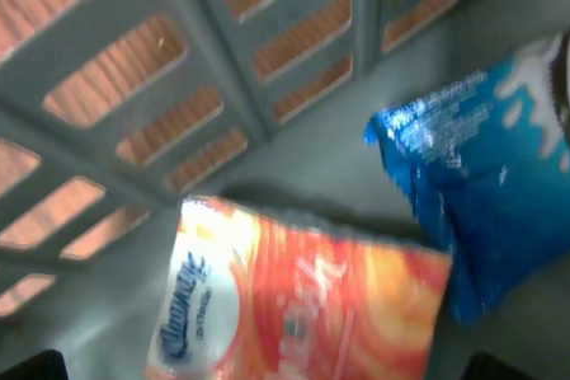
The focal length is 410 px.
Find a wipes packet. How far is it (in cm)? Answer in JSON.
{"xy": [292, 332], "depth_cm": 10.2}
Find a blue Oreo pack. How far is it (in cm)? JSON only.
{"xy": [524, 151], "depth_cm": 10.3}
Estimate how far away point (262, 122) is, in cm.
11.7
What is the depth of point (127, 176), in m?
0.103
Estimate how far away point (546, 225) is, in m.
0.105
